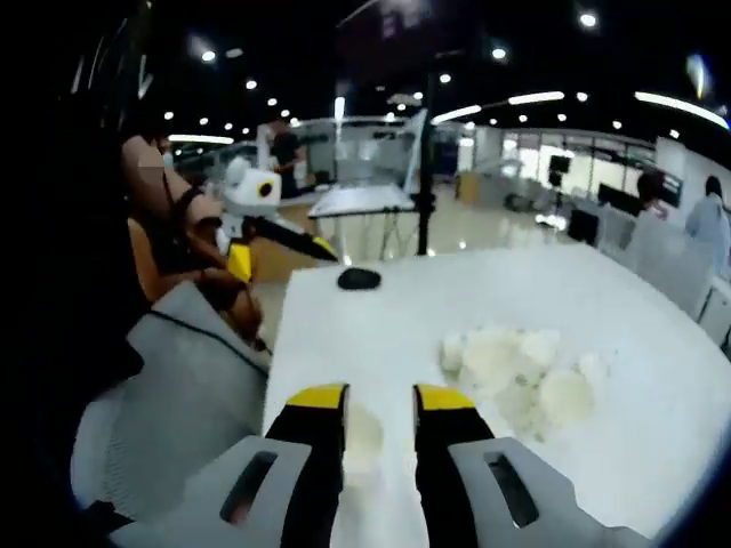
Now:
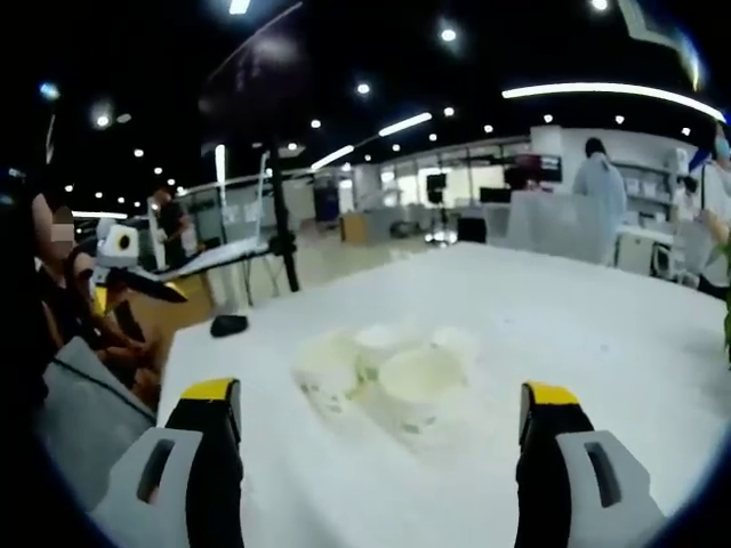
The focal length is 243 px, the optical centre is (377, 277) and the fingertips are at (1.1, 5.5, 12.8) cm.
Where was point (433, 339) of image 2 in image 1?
[577, 362]
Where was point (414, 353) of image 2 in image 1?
[564, 373]
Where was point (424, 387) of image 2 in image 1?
[557, 404]
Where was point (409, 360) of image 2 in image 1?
[561, 379]
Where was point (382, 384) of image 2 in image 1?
[528, 393]
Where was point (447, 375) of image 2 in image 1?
[578, 397]
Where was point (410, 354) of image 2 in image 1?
[562, 373]
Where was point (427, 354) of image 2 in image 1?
[573, 376]
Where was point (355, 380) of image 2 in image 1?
[507, 384]
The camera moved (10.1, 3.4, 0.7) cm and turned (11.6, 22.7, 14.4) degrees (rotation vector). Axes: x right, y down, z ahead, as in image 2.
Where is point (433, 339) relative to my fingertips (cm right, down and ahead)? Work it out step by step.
Same point in image 1: (577, 362)
Lens distortion: too large to triangulate
Estimated depth ≈ 24.2 cm
Right of the camera ≈ 5.8 cm
Down from the camera ≈ 6.4 cm
From the fingertips = (right, down, depth) - fingertips = (5.8, 6.4, 24.2) - (1.1, 5.5, 12.8) = (4.7, 0.9, 11.4) cm
Between the fingers? no
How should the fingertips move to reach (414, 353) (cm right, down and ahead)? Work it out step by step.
Same point in image 1: (564, 373)
Lens distortion: too large to triangulate
Estimated depth ≈ 22.1 cm
Right of the camera ≈ 3.4 cm
Down from the camera ≈ 7.2 cm
From the fingertips = (right, down, depth) - fingertips = (3.4, 7.2, 22.1) - (1.1, 5.5, 12.8) = (2.3, 1.7, 9.3) cm
Between the fingers? no
